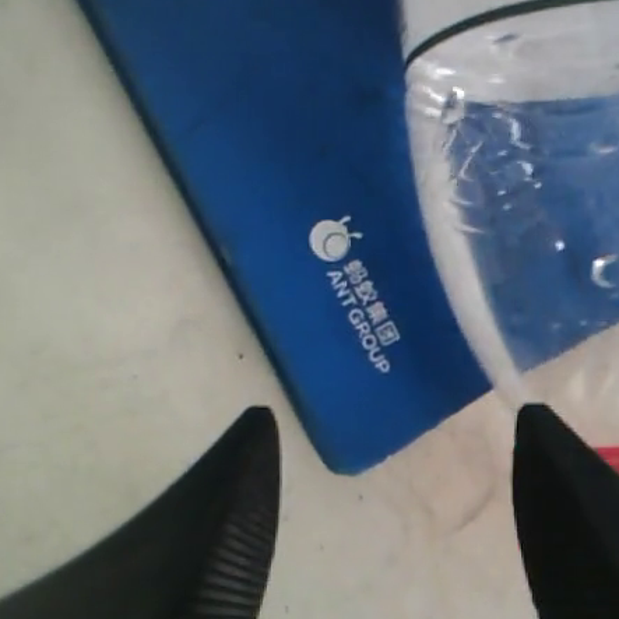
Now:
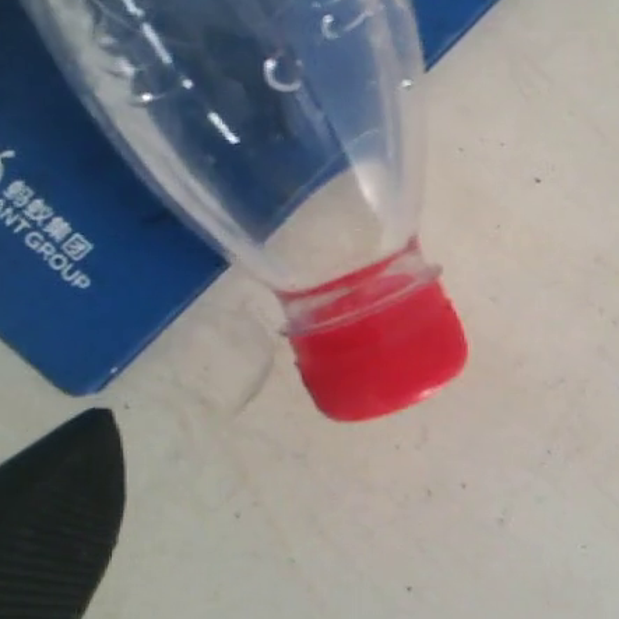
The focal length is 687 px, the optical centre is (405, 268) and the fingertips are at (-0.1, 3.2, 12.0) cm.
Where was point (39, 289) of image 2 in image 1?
[347, 362]
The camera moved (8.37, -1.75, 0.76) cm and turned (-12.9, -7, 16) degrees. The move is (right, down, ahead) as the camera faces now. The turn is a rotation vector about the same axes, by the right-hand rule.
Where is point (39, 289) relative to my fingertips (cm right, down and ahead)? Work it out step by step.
Match in image 1: (347, 362)
Lens distortion: small
Without the rotation = (347, 362) rotated by (12.9, 7, -16) degrees = (437, 209)
Shift in x = 437 - 39 = 398 px
Pixels from centre = 437 - 405 = 32 px
Depth = (focal length * move right - pixels from centre * move ahead) / shift = (687 * 8.37 - 32 * 0.76) / 398 = (5750.19 - 24.32) / 398 = 5725.87 / 398 = 14.4 cm
Right of the camera = (x - centre x) * depth / focal length = (39 - 405) * 14.4 / 687 = -7.7 cm
Down from the camera = (y - centre y) * depth / focal length = (289 - 268) * 14.4 / 687 = 0.4 cm
Offset = (right, down, depth) - fingertips = (-7.7, 0.4, 14.4) - (-0.1, 3.2, 12.0) = (-7.6, -2.8, 2.4) cm
Would closing now pinch that exact spot? no
